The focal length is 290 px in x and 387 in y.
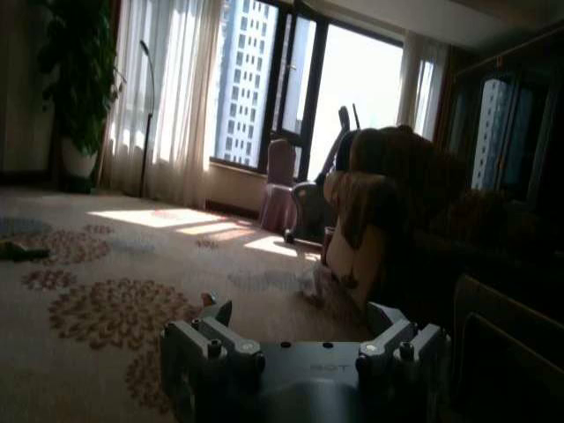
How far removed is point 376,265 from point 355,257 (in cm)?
19.9

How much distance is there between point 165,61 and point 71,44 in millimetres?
1041

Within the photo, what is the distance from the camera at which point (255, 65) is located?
3.984m

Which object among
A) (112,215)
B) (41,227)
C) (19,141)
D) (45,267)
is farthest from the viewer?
(19,141)

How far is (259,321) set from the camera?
1433 millimetres

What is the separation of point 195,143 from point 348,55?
2349 mm

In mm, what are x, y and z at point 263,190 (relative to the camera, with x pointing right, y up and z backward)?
(-284, 244, -3819)

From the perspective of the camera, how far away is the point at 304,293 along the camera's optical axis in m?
1.892

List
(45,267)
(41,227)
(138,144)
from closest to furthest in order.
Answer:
1. (45,267)
2. (41,227)
3. (138,144)

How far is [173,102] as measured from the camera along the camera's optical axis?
366.8cm

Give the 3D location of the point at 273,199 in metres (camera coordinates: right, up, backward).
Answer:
(-0.143, 0.144, -3.513)

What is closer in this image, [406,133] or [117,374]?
[117,374]

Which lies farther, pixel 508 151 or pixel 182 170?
pixel 182 170

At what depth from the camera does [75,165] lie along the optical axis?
2924mm

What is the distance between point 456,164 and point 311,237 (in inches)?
62.11

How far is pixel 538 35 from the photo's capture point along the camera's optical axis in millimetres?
2816

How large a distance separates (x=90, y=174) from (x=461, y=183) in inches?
140.70

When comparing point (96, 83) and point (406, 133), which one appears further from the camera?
point (96, 83)

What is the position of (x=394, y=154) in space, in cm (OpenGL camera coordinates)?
(80.9, 33.8, -212.7)

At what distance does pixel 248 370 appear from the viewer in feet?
0.395

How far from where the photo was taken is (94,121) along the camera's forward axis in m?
2.944

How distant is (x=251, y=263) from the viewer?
220.7 cm

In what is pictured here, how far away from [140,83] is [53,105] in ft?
3.032
